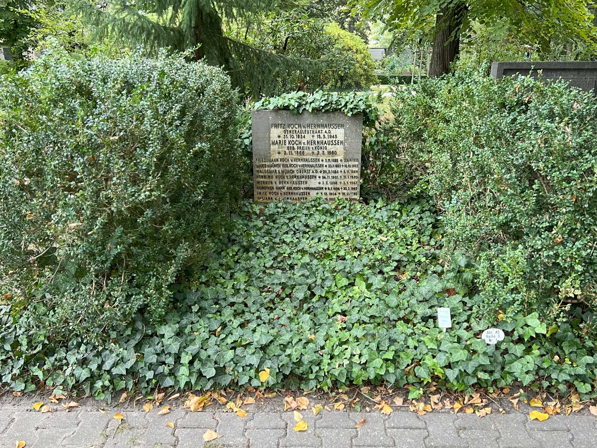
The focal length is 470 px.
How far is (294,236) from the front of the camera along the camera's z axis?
4945mm

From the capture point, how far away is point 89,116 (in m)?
3.17

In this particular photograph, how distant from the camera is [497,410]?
2.91m

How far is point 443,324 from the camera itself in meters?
3.33

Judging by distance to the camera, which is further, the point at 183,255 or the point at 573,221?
the point at 183,255

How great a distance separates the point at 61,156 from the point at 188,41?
6335mm

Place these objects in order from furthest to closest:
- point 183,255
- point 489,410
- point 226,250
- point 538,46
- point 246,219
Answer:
1. point 538,46
2. point 246,219
3. point 226,250
4. point 183,255
5. point 489,410

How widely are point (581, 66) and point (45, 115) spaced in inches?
221

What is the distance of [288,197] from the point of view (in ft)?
19.5

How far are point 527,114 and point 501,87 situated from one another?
0.66 metres

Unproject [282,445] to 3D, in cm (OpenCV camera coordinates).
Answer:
(-9, 126, 265)

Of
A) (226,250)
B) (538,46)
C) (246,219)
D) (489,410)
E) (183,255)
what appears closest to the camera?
(489,410)

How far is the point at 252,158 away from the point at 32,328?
3479 mm

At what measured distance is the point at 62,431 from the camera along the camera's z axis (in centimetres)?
278

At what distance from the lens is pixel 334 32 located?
12.5m

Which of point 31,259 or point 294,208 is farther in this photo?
point 294,208

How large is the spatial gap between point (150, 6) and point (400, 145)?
5.46 m

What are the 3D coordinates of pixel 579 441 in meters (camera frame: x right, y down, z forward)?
(1.59, 1.23, 2.62)

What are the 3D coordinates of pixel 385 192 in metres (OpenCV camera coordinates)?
(1.09, -0.39, 5.87)

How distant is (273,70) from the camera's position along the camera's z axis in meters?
9.39

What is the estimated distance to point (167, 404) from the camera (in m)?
3.03

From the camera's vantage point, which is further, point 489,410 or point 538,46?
point 538,46

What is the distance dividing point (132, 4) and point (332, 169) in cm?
534
